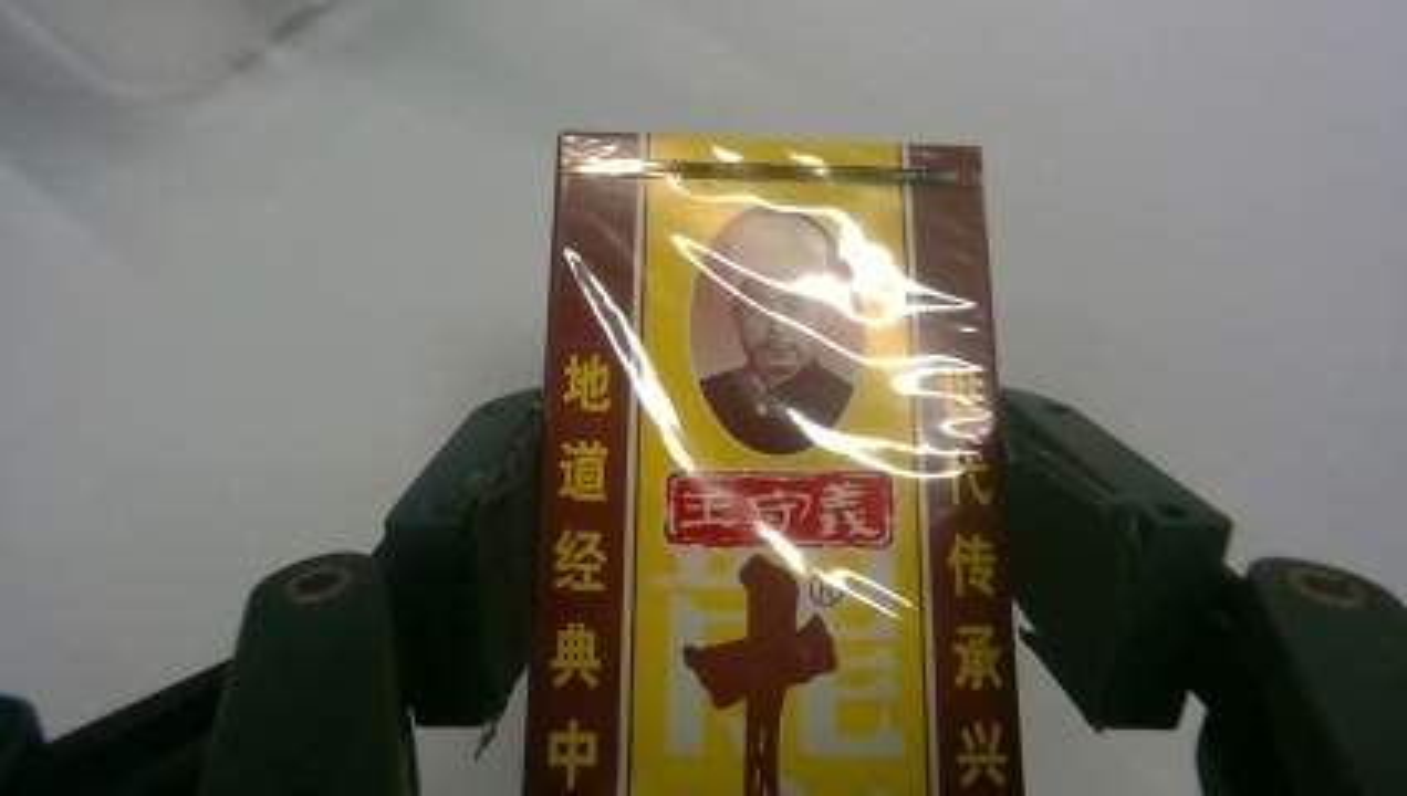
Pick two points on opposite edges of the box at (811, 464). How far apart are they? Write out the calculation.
Real size ≈ 5.4 cm
Endpoints: (542, 464), (993, 464)
Apparent size = 993 - 542 = 451 px
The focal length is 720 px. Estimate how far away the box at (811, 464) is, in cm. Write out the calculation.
Distance = focal length * real size / apparent size = 720 * 5.4 / 451 = 8.6 cm
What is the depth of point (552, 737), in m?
0.078
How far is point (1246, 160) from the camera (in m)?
0.185
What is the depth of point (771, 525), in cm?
8.4
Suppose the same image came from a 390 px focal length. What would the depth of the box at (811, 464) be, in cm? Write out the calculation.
Distance = focal length * real size / apparent size = 390 * 5.4 / 451 = 4.7 cm
